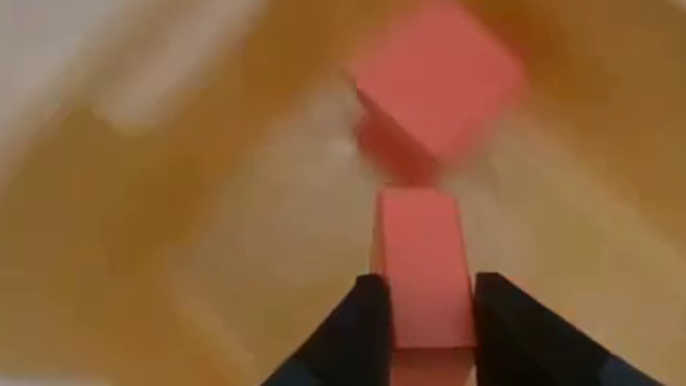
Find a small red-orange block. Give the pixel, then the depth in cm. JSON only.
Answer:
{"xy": [424, 269], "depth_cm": 10.8}

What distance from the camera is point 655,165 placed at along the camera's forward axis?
18.7 centimetres

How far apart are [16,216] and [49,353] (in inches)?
1.71

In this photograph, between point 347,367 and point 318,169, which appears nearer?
point 347,367

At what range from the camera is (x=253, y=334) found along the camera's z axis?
0.639 ft

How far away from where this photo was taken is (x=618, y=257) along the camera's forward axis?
19.3 centimetres

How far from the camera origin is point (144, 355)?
19.5cm

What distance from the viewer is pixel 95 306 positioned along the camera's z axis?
197mm

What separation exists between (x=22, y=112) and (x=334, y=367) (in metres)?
0.176

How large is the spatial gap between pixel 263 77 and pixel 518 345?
134 millimetres

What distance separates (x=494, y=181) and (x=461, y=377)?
0.332 ft

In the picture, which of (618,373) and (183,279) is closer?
(618,373)

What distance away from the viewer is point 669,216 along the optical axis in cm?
19.0

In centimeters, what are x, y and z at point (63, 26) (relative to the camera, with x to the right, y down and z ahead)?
(-9.2, -5.5, 21.1)

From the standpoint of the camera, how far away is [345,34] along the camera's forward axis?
19.8cm

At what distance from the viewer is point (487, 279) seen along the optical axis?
0.100 meters

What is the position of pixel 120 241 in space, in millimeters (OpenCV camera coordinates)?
(-68, 15, 198)

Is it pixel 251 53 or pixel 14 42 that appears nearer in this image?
pixel 251 53
